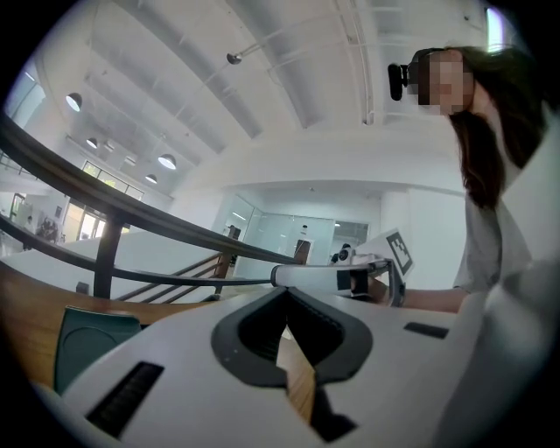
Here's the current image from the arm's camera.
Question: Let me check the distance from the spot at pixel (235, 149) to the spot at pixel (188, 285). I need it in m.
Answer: about 3.76 m

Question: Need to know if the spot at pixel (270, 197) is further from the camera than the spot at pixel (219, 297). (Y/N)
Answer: Y

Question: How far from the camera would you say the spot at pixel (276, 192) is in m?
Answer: about 4.14 m

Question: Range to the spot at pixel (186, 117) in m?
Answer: about 2.39 m

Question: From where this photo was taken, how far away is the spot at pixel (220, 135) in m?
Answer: about 3.03 m

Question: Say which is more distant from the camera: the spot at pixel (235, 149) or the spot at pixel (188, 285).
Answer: the spot at pixel (235, 149)

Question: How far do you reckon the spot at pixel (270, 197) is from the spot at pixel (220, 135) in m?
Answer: about 2.39 m

